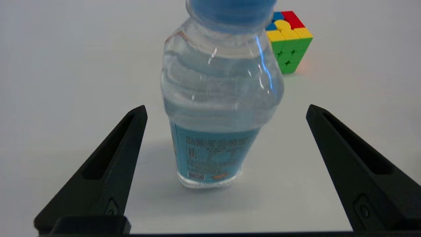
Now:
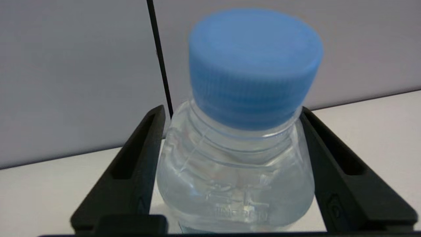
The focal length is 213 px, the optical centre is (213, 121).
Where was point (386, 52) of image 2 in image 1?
out of view
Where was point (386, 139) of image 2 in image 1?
[356, 12]
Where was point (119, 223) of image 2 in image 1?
on the gripper
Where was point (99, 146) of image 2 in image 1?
out of view
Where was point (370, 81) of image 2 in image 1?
out of view
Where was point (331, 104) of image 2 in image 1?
out of view
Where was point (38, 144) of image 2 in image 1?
out of view
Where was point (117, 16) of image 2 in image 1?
out of view
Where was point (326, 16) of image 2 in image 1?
out of view
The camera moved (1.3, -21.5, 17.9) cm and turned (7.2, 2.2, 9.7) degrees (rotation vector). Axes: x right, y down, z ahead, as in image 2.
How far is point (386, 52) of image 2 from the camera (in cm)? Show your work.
In image 1: out of view, so can't triangulate
Depth ~ 23.7 cm
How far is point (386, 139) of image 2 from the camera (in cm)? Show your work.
In image 1: (356, 12)
Lens distortion: small
Corrected for the turn = (356, 12) rotated by (-7.2, -2.2, -9.7) degrees = (320, 26)
Shift in y = 26 - 139 = -113 px
Pixels from centre = 26 - 121 = -95 px
Depth = (focal length * move down - pixels from centre * move ahead) / shift = (213 * (-21.5) - (-95) * 17.9) / (-113) = (-4579.5 - (-1700.5)) / (-113) = -2879 / (-113) = 25.5 cm
